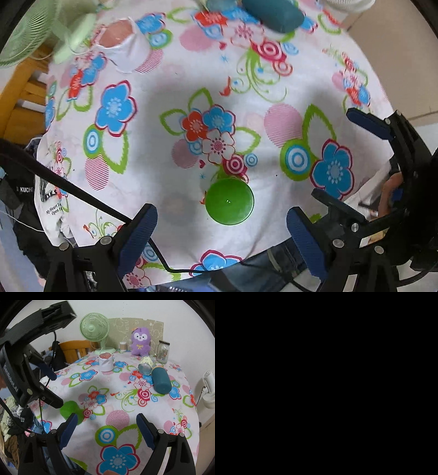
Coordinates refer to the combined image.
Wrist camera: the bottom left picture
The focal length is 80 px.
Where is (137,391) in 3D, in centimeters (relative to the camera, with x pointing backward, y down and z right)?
(-26.0, -0.2, 9.9)

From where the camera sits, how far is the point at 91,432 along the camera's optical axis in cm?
17.9

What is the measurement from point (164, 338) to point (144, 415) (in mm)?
578

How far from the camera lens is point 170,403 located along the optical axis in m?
0.205

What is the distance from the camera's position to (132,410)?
0.697 feet

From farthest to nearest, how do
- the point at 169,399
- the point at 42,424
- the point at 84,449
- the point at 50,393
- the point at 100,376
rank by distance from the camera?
the point at 100,376 > the point at 169,399 > the point at 42,424 > the point at 84,449 > the point at 50,393

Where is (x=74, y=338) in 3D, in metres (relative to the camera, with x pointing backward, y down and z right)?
(-0.734, -0.594, -0.360)

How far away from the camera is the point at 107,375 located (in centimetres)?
34.7

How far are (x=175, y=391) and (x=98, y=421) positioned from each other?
29.7 centimetres

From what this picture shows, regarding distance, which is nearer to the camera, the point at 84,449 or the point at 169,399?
the point at 84,449

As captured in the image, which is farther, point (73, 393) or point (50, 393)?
point (73, 393)

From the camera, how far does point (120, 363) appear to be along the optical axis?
426 millimetres

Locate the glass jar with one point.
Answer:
[162,352]

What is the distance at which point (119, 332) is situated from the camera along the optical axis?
1.743 feet

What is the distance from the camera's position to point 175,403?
202 mm

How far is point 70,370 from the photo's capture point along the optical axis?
43.2 centimetres

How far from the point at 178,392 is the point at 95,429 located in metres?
0.318

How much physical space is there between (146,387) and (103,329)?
0.426m
